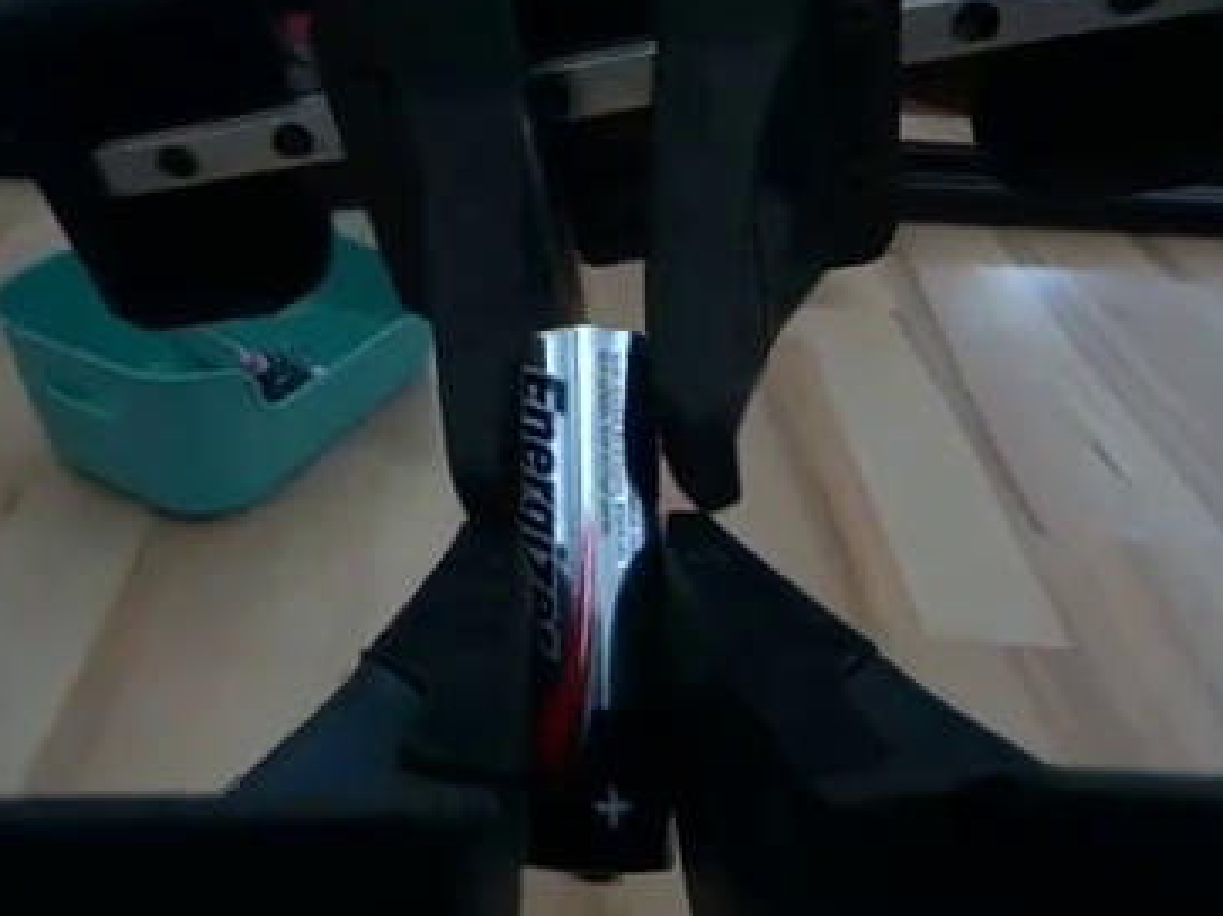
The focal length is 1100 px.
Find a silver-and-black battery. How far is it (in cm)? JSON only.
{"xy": [586, 512], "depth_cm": 9.7}
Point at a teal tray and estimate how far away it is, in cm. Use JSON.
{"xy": [167, 427], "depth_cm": 31.7}
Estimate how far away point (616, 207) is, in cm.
17.7
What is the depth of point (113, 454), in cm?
33.2
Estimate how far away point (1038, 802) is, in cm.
4.2
